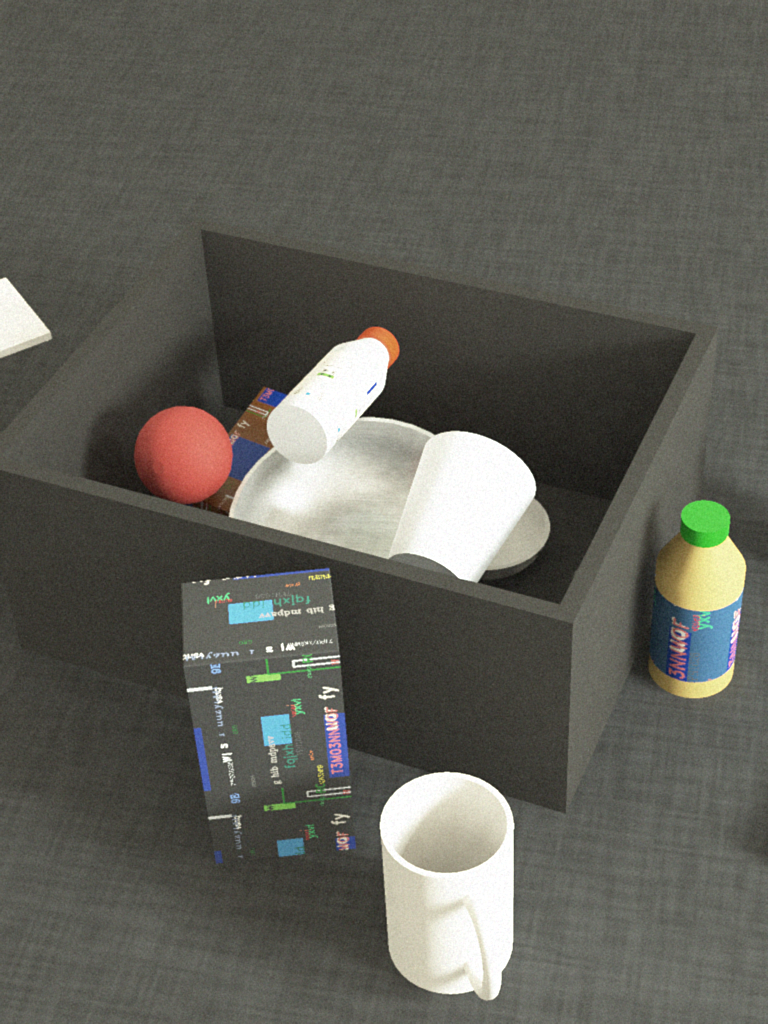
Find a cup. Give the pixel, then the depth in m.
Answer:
(461, 505), 1.131 m

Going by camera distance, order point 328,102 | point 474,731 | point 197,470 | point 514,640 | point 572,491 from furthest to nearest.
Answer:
point 328,102 > point 572,491 > point 197,470 > point 474,731 > point 514,640

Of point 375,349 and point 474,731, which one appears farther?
point 375,349

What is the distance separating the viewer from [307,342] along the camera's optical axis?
1394 mm

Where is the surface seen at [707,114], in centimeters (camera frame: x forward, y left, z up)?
(178.6, -31.3, 38.4)

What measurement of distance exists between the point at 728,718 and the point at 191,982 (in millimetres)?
390

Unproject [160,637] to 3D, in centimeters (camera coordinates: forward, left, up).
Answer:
(121.4, 14.7, -8.2)

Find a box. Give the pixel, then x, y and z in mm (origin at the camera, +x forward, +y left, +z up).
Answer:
(268, 714), at (1056, 66, -116)

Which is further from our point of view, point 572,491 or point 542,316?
point 572,491

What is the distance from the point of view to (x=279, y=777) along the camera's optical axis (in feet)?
3.588

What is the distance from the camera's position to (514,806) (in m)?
1.166

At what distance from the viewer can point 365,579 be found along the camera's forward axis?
43.07 inches

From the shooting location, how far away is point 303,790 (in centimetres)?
110.4

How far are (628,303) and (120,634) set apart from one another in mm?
568

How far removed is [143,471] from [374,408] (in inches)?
9.07

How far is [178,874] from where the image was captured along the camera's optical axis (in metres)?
1.137

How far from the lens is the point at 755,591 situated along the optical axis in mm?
1299

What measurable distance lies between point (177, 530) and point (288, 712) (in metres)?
0.149

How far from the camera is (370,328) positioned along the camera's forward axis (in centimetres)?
130.7
